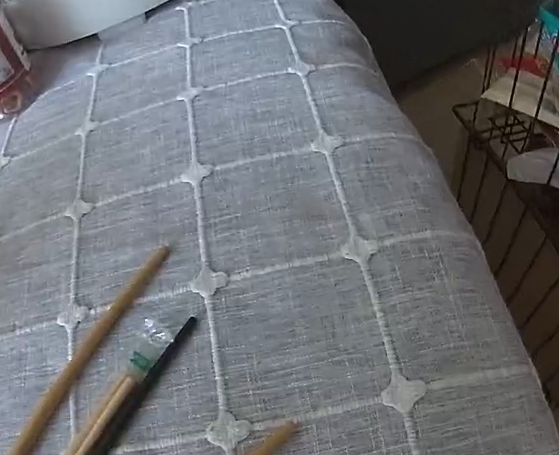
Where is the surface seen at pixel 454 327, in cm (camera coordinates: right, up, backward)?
(7.4, -3.9, -18.5)

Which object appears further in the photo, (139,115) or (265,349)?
(139,115)

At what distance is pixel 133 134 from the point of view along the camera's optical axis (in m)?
0.286

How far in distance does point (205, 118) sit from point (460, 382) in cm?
20.7

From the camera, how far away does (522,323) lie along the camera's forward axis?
420 mm

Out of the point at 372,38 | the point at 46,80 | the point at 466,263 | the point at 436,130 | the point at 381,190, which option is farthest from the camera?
the point at 436,130

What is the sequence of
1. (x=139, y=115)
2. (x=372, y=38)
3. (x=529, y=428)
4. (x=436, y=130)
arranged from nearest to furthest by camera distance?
(x=529, y=428), (x=139, y=115), (x=372, y=38), (x=436, y=130)

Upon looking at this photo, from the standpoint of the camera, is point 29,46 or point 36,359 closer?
point 36,359

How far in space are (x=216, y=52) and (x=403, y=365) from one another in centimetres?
25.4

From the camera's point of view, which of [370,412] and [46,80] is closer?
[370,412]

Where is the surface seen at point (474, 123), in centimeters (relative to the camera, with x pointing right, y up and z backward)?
(17.5, 10.6, -40.4)

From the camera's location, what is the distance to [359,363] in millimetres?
181

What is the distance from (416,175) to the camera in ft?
0.781

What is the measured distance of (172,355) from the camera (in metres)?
0.197

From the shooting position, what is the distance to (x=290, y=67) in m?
0.299

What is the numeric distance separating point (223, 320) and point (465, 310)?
0.107m

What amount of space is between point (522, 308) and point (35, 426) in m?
0.423

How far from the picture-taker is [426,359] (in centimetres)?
17.7

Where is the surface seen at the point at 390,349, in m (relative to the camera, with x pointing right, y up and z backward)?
(0.045, -0.048, -0.182)

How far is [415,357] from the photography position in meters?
0.178

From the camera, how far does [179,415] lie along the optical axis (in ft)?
0.592

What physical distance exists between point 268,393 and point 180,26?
0.305 meters

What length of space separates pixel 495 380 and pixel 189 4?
37.2 cm
